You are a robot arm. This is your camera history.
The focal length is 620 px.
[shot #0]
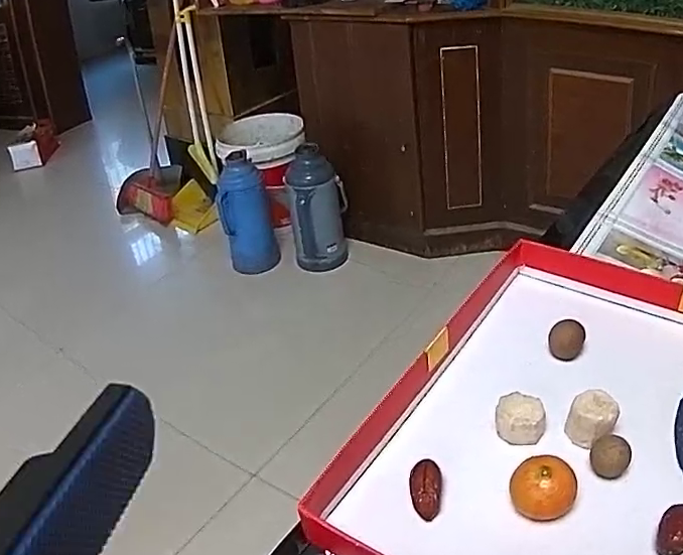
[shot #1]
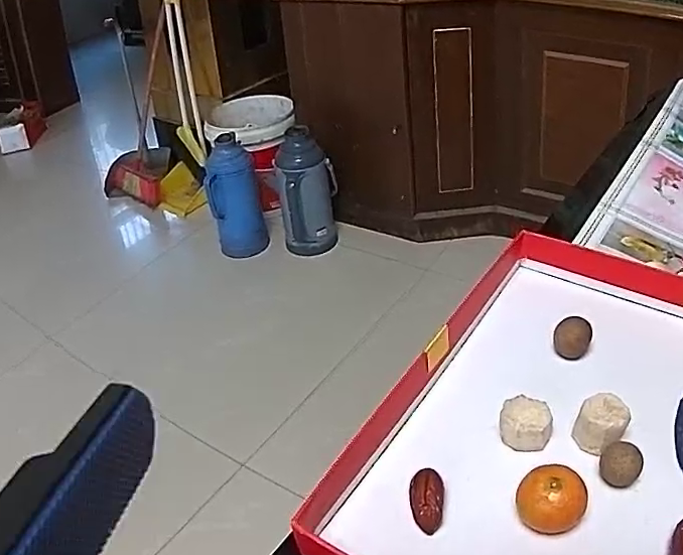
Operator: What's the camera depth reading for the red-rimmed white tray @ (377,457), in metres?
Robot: 0.30
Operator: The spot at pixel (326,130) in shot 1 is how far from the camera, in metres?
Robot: 1.74
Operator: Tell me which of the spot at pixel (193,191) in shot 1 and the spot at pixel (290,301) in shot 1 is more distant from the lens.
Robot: spot at pixel (193,191) in shot 1
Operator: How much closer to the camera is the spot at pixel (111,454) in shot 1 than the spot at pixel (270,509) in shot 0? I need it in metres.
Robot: 1.04
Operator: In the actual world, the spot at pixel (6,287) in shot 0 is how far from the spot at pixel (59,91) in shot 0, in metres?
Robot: 1.74
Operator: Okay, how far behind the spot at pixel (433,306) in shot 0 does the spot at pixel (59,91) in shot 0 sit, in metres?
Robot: 1.58
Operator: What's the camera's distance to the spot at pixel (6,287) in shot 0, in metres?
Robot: 1.91
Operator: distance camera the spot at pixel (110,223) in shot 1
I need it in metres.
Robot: 2.06
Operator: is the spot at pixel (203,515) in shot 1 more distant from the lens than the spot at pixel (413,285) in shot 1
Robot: Nope.
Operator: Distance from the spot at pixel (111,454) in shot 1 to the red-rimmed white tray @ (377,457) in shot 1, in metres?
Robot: 0.22
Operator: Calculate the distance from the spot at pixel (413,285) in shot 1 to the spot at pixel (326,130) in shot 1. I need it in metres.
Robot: 0.52
